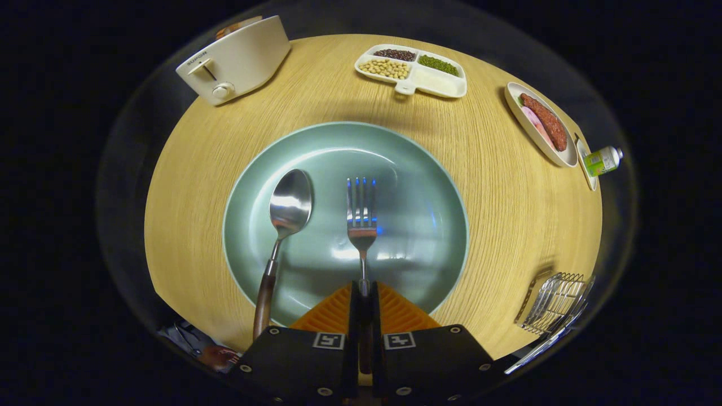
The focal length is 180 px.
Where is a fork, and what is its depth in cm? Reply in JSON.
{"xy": [362, 206], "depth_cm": 16.1}
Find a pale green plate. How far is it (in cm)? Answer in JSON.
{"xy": [339, 151], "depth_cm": 16.4}
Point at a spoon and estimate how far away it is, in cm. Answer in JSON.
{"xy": [289, 209], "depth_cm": 15.5}
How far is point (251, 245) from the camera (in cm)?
15.2
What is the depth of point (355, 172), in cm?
16.4
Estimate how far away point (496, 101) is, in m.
0.191
